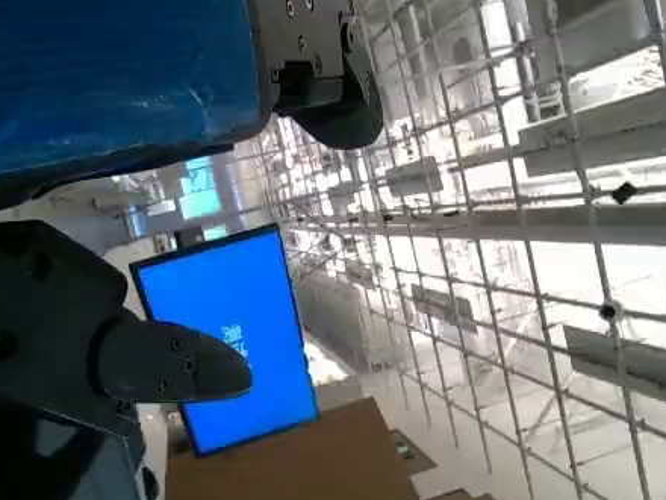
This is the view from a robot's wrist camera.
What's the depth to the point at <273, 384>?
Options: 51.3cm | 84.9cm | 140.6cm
140.6cm
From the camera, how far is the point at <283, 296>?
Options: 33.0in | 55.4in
55.4in
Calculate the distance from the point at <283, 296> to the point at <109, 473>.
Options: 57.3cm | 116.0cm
57.3cm
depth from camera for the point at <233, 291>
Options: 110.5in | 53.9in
53.9in
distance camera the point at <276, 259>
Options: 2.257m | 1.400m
1.400m
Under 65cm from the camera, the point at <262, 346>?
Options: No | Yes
No
